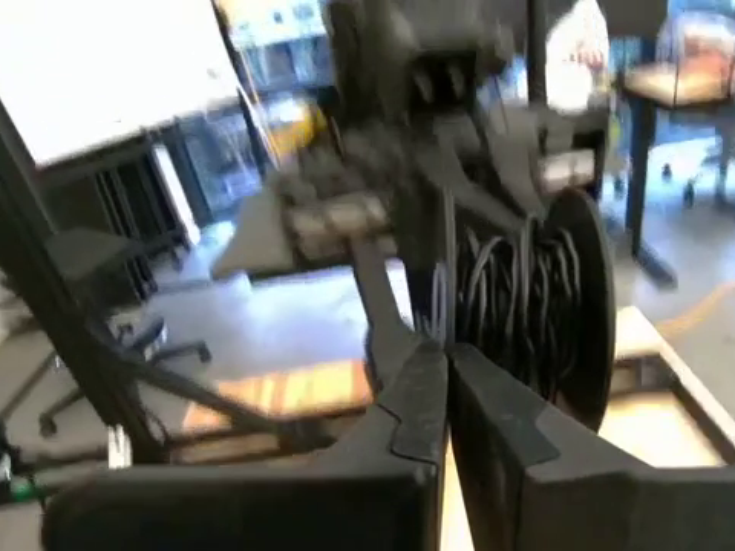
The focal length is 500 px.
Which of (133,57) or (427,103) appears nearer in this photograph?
(427,103)

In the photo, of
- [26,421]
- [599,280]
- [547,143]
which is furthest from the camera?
[26,421]

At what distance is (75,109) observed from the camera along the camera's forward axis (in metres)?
2.334

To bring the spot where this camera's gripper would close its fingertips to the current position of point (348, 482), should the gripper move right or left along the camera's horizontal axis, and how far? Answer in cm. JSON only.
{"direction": "left", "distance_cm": 1.9}

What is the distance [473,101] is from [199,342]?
221.6 cm

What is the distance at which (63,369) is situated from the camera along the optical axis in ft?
7.836

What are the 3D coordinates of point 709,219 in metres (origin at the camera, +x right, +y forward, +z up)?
(1.844, 2.529, 0.301)

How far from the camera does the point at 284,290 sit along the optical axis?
2676 mm

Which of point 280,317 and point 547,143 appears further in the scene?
point 280,317

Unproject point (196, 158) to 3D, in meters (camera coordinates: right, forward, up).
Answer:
(-1.035, 3.084, 0.715)

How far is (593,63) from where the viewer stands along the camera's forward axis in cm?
264.4

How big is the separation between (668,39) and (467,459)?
2.629 meters

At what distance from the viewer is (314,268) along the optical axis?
23.8 cm

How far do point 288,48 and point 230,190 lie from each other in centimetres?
96.5

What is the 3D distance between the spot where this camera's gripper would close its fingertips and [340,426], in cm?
62.7

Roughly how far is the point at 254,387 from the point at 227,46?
255.7cm

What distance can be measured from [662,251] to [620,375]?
204.1 centimetres

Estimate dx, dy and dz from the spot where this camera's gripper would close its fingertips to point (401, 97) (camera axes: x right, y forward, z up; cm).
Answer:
(-0.1, 12.2, 10.2)

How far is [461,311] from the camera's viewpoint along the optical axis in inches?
4.82

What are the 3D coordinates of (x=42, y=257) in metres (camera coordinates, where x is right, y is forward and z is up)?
(-0.346, 0.547, 0.019)

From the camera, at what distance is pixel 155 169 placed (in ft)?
9.221

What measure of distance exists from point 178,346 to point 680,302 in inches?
86.83

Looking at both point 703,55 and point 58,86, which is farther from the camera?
point 58,86

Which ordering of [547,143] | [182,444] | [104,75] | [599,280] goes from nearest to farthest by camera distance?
[599,280] → [547,143] → [182,444] → [104,75]

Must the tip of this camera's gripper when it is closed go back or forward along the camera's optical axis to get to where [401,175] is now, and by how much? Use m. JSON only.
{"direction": "forward", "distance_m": 0.098}

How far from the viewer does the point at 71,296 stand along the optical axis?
0.574 m

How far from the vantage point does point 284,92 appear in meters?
3.180
